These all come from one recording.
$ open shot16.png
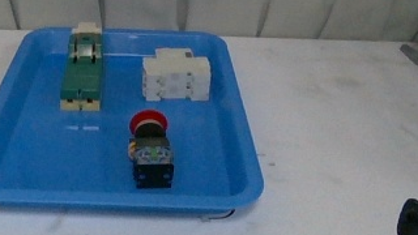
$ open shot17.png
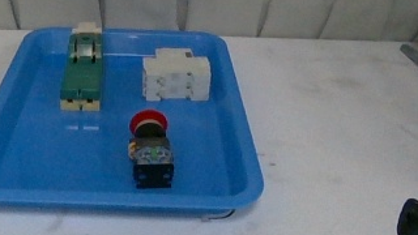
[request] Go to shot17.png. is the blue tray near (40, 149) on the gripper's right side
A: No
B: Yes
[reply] A
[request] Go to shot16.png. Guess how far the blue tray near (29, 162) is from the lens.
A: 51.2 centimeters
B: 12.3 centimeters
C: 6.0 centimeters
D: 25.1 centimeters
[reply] A
